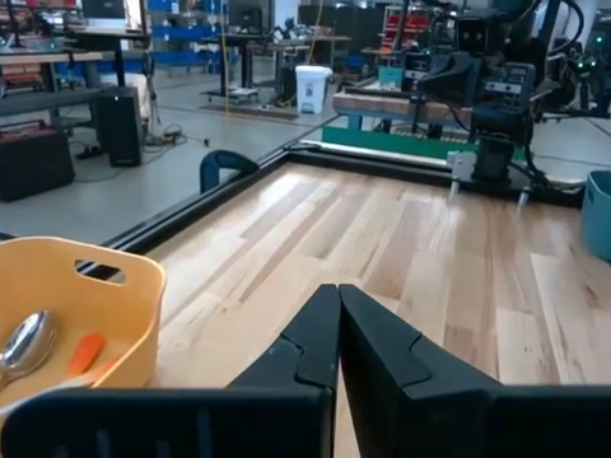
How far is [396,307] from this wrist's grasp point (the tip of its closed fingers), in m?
0.299

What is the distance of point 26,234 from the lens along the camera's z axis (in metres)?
2.358

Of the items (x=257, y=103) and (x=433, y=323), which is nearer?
(x=433, y=323)

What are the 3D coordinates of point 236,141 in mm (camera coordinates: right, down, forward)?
(-698, -875, 4148)

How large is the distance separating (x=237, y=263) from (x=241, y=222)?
113 millimetres

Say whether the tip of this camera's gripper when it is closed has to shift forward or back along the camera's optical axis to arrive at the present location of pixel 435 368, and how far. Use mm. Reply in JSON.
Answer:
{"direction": "back", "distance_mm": 47}

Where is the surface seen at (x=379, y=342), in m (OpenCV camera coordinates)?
(0.013, 0.020, 0.071)

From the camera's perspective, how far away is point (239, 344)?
335 mm

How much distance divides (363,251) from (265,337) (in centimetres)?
19.3

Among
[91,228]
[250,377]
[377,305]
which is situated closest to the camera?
[250,377]

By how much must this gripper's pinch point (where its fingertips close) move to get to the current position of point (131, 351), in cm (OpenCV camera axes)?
(-11.6, 5.6, 14.2)

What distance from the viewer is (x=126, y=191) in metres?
3.045

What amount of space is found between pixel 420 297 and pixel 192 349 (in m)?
0.223

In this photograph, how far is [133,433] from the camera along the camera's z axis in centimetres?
3.4

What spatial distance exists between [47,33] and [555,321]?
443.6 centimetres

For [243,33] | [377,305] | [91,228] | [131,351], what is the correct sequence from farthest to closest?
[243,33] → [91,228] → [131,351] → [377,305]

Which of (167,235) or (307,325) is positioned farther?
(167,235)

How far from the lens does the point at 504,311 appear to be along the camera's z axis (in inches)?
15.57

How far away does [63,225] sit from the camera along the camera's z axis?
2488 mm

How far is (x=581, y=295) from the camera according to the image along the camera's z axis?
1.396 feet

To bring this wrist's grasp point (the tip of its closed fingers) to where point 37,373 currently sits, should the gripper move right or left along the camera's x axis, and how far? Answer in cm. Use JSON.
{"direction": "left", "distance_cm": 20.2}

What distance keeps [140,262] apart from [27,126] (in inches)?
137.58

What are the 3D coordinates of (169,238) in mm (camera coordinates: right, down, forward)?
(-163, 12, 494)

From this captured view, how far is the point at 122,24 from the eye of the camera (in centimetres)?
404.8

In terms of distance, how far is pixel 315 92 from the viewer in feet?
18.212

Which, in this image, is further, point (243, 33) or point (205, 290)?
point (243, 33)

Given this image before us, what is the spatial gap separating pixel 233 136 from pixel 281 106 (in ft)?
5.522
